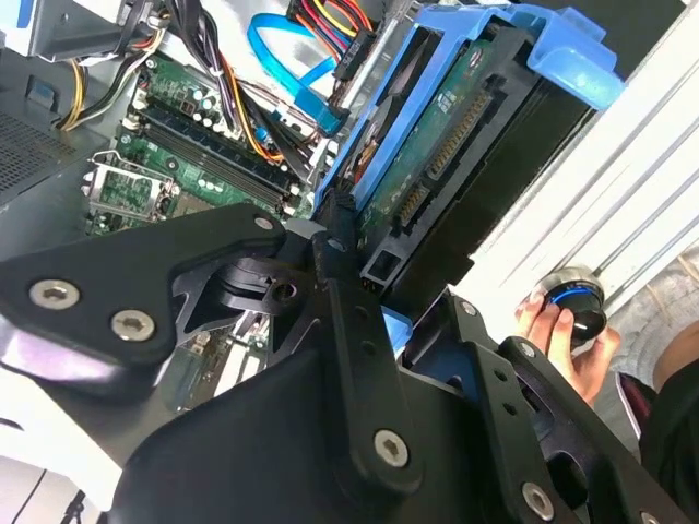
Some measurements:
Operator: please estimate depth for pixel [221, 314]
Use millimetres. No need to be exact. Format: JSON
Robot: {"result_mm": 102}
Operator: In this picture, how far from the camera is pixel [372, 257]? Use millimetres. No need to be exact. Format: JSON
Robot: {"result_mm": 121}
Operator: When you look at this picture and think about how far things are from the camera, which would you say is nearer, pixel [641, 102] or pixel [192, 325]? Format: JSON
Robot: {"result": "pixel [192, 325]"}
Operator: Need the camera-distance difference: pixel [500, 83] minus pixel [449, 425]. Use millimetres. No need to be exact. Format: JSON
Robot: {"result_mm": 20}
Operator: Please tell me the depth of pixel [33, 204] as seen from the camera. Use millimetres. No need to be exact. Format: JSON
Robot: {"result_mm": 312}
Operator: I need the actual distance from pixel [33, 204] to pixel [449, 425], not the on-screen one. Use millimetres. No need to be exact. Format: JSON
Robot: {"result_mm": 346}
